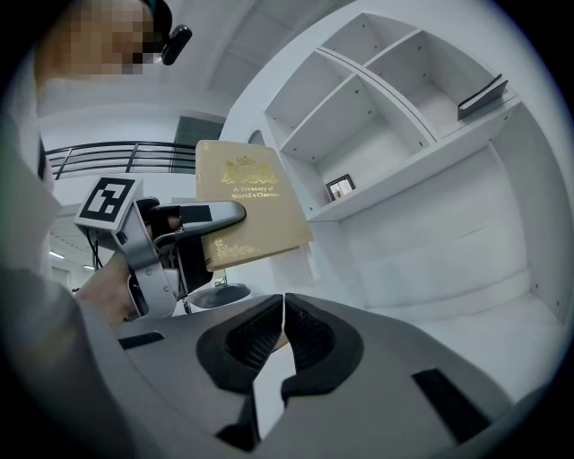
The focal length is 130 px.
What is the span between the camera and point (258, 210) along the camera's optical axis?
19.1 cm

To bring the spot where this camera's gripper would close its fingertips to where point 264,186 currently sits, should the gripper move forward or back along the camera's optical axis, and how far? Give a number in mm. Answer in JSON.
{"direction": "forward", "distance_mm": 107}

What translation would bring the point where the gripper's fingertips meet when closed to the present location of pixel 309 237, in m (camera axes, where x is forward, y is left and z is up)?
(0.111, -0.045, 0.036)

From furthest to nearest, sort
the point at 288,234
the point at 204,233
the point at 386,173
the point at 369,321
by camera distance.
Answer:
the point at 386,173
the point at 288,234
the point at 204,233
the point at 369,321

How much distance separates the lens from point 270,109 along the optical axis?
0.574m

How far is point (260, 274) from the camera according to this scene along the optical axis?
3.774ft

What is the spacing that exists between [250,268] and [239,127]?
176.7 centimetres

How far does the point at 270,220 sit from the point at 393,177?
29.7 centimetres

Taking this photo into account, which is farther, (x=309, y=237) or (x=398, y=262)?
(x=398, y=262)

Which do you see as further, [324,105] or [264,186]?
[324,105]

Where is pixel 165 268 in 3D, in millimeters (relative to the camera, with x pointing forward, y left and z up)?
(104, 119, -41)

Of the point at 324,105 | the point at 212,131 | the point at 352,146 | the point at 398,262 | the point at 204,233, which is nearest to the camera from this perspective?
the point at 204,233

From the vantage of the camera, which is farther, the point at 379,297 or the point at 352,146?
the point at 352,146

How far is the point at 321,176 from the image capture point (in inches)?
25.17

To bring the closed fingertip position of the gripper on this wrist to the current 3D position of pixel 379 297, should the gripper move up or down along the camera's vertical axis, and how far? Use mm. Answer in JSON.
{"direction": "down", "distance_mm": 231}

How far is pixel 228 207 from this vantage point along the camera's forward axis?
0.154 meters

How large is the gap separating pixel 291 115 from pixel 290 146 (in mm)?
318

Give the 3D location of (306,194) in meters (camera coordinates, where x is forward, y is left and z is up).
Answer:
(0.501, -0.075, 0.124)

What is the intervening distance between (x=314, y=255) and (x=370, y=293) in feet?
1.076

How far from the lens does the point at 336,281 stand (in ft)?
1.415

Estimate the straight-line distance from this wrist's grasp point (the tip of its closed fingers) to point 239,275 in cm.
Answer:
165.6

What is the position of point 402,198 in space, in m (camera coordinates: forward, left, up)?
(0.393, -0.412, 0.101)

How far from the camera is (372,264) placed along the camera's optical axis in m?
0.479

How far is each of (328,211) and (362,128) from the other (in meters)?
0.425

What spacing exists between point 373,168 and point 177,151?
320.9 centimetres

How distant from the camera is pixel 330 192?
1.899 feet

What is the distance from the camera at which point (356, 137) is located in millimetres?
488
